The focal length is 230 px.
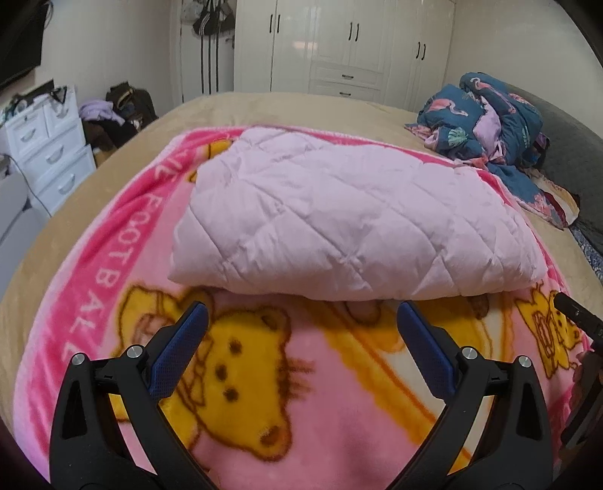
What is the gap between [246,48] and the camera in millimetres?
1713

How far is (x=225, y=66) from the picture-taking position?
7.395 feet

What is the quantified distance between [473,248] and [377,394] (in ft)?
0.618

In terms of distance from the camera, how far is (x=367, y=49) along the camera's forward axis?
5.792ft

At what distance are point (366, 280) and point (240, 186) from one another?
0.506 ft

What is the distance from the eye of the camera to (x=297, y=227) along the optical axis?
202mm

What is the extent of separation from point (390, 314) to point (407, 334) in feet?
0.542

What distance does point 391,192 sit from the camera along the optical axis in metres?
0.236

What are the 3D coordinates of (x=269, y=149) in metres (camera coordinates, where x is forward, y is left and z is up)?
(0.315, 0.046, 0.132)

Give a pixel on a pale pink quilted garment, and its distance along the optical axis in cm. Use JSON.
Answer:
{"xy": [351, 222], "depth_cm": 20.5}

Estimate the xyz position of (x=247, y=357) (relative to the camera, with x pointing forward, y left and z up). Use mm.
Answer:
(199, 52, -112)

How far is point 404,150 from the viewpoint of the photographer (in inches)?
24.98

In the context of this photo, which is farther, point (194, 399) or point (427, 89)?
point (427, 89)

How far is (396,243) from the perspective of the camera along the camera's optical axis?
0.203 meters

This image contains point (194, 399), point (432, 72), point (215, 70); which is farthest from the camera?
point (215, 70)

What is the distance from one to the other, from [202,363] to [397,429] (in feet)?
0.648

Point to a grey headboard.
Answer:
(565, 150)

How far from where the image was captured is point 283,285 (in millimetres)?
202

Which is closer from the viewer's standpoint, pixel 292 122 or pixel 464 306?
pixel 464 306
